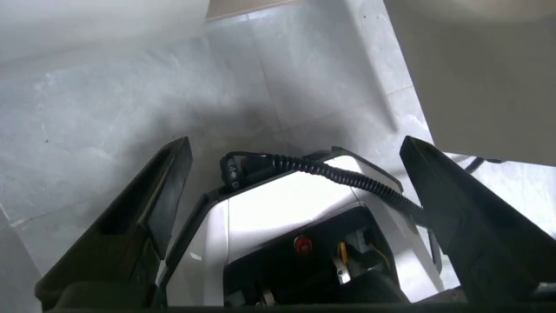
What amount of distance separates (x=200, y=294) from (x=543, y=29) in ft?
2.044

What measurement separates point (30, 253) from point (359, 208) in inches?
24.63

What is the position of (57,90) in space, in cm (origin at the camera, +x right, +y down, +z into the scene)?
(-40.0, -12.6, 52.1)

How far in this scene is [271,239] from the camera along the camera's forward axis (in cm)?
43.9

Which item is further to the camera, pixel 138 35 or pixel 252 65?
pixel 252 65

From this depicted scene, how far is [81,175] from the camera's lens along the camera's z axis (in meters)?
0.557

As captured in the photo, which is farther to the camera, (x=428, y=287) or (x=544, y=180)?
(x=544, y=180)

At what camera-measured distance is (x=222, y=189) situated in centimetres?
43.5

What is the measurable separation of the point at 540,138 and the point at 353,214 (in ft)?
1.095

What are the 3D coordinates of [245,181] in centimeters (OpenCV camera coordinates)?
(-4.6, 3.4, 44.1)

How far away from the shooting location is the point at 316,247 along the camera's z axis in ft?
1.541

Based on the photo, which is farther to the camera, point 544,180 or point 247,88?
point 544,180

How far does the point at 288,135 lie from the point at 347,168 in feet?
0.818

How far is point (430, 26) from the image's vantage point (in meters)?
0.533

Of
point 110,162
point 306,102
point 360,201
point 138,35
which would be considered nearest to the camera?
point 138,35

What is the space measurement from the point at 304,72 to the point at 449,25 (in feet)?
0.973

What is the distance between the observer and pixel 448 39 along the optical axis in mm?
516

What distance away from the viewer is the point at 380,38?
0.720 meters

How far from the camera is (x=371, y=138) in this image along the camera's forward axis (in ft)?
2.473

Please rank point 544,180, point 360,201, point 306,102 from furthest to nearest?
point 544,180, point 306,102, point 360,201

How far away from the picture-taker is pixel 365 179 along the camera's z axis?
0.463 meters

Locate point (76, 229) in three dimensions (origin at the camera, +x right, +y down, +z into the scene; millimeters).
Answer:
(-398, 142, 569)

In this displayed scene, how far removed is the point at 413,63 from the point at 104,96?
638 mm
